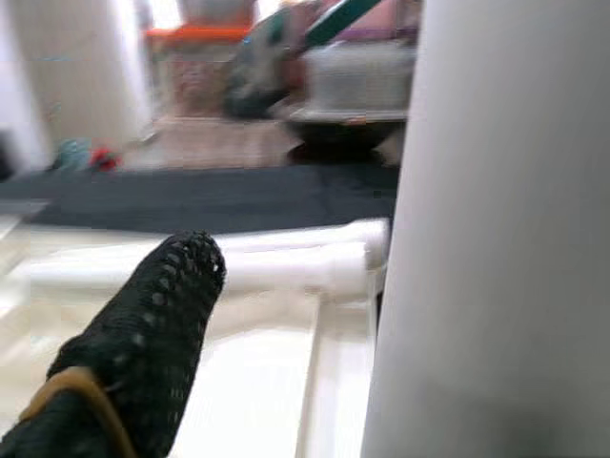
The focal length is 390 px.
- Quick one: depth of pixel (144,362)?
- 6.2 cm
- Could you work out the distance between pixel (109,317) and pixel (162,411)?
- 1.8 cm
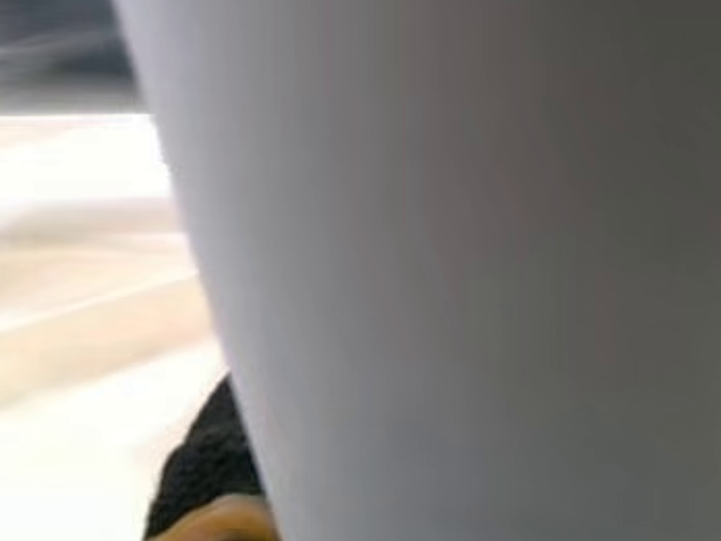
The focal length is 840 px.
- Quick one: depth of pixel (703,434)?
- 5.3 cm
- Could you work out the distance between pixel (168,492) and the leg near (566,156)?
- 4.6 cm
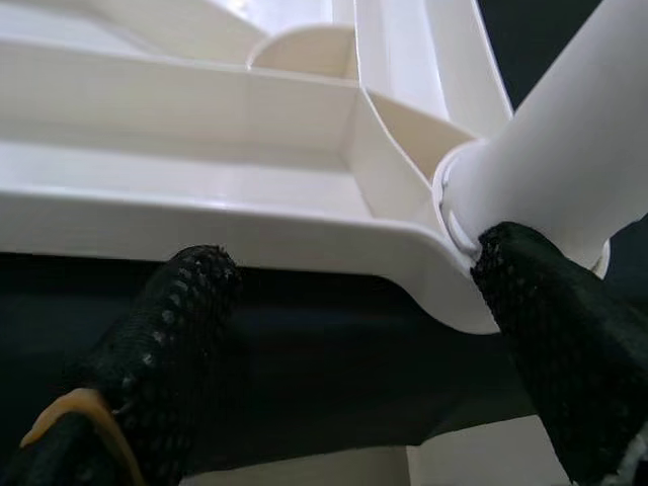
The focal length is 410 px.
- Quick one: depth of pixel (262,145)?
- 19.1 cm
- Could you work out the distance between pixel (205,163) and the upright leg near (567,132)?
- 13.9 cm
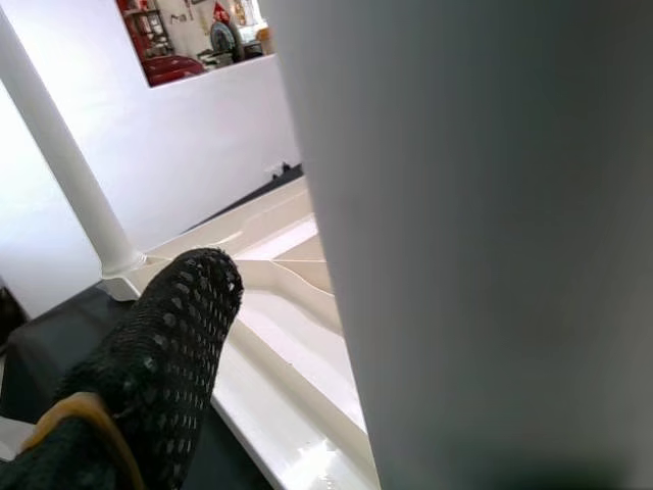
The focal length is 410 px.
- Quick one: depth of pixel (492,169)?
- 6.5 cm
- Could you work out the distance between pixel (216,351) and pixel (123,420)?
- 2.6 cm
